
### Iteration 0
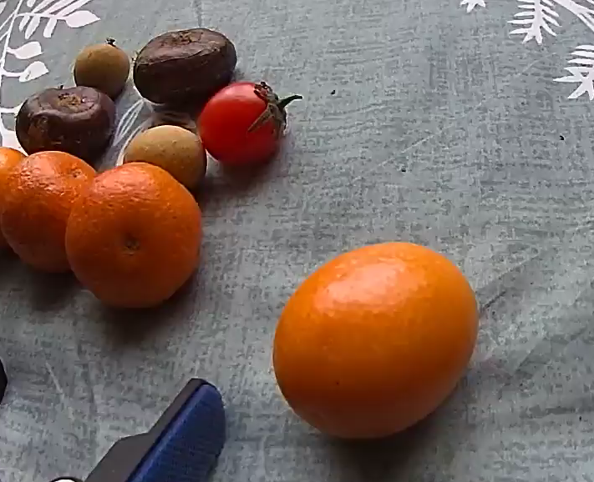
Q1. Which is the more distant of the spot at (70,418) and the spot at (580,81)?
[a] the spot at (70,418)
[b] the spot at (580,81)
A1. b

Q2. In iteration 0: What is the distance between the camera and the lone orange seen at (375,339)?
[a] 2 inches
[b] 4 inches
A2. b

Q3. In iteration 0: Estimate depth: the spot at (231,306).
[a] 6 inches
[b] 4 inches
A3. a


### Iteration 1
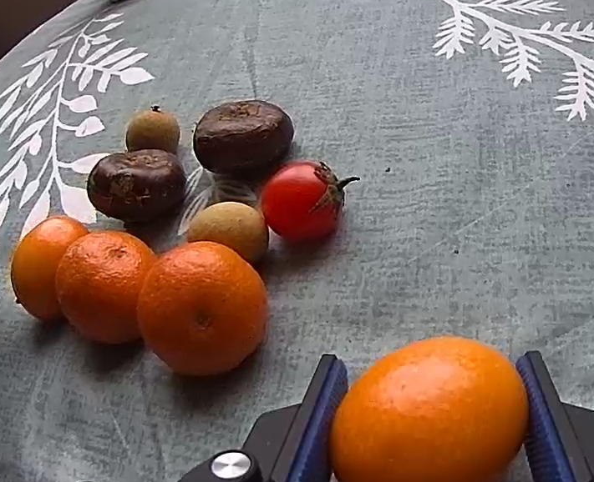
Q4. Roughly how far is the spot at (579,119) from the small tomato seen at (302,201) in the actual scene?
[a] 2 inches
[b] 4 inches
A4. b

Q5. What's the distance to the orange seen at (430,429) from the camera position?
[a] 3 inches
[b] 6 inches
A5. a

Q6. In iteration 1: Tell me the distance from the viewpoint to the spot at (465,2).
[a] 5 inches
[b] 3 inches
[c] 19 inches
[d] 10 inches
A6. d


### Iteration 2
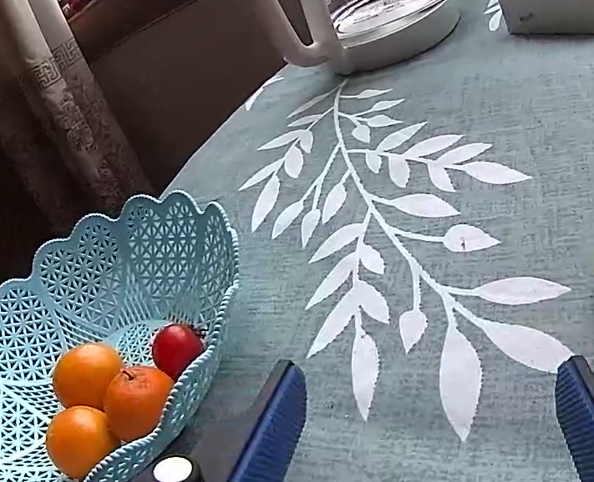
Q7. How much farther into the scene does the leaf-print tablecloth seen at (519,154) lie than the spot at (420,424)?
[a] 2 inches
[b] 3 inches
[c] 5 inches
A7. b

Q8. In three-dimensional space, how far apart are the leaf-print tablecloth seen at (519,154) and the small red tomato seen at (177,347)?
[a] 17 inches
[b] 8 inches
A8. b

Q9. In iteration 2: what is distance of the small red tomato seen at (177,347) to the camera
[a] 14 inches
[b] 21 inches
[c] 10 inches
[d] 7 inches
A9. c


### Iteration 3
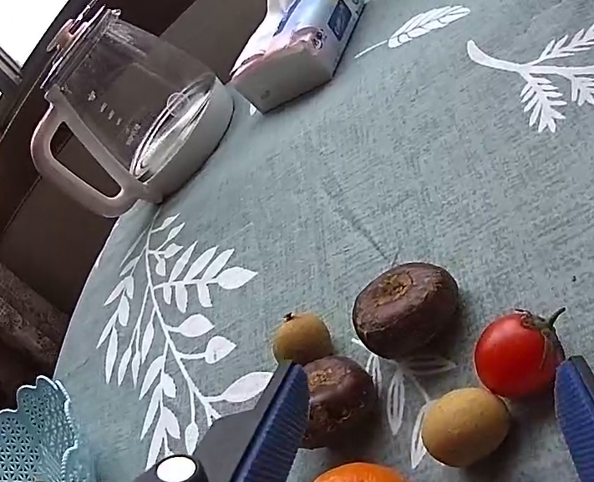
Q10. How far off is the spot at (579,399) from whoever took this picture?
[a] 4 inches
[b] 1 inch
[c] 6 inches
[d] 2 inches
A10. a

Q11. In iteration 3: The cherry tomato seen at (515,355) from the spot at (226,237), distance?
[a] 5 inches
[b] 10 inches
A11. b

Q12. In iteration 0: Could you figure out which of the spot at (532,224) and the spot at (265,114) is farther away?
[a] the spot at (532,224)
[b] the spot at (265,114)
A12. b

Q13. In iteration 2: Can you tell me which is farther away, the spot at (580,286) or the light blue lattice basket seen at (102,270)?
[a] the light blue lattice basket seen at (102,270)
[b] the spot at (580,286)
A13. a

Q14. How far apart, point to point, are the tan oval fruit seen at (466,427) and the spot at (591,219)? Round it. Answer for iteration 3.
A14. 4 inches

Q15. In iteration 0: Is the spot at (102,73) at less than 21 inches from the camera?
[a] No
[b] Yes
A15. b

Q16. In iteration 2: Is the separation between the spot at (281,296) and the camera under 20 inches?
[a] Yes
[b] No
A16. a

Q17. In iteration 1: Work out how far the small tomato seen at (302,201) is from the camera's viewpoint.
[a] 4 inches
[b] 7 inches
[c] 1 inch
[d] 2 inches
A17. b

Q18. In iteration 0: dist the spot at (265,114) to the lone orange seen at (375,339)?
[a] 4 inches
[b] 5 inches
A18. a

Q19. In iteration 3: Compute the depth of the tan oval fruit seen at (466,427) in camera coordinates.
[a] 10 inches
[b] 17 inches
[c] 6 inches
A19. c

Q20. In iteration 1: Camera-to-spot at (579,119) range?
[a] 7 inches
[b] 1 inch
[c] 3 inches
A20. a

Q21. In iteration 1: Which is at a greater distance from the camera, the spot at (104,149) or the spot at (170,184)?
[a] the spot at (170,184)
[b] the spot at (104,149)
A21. b

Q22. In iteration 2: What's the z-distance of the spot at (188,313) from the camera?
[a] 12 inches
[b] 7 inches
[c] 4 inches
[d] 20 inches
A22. a

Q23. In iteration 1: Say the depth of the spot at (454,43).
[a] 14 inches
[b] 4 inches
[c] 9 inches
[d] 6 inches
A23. c

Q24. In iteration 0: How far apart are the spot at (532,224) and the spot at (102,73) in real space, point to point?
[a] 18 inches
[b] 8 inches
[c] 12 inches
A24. b

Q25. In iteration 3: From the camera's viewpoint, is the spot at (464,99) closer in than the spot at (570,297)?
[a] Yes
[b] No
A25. b

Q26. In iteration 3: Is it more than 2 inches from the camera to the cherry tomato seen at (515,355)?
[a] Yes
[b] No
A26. a

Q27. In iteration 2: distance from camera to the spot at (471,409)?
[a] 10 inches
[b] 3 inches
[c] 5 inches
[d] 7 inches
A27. d

